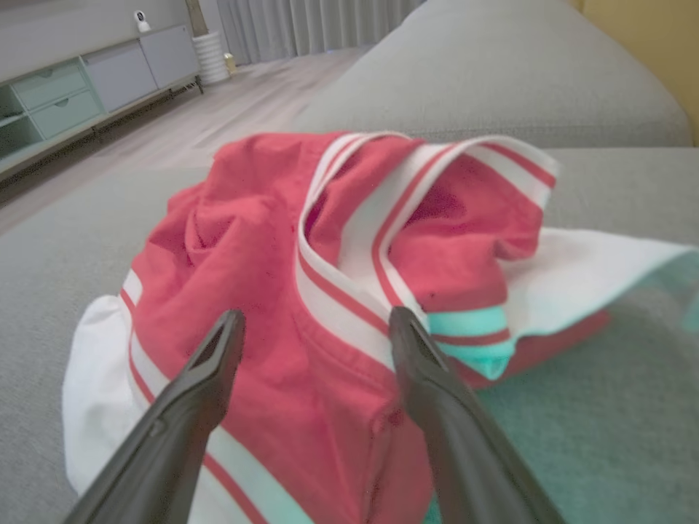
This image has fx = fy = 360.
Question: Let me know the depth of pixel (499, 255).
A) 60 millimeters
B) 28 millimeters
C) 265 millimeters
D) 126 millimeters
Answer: D) 126 millimeters

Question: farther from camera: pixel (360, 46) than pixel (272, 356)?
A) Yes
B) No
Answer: A) Yes

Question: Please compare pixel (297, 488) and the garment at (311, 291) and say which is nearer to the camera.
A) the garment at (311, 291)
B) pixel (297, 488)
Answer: B) pixel (297, 488)

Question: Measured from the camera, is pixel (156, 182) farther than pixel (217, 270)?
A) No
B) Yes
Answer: B) Yes

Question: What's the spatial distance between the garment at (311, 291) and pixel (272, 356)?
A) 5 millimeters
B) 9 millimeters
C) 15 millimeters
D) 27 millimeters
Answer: D) 27 millimeters

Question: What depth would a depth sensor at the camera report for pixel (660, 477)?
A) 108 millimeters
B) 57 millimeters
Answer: A) 108 millimeters

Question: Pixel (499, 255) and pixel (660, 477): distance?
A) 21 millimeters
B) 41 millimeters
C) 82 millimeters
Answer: C) 82 millimeters

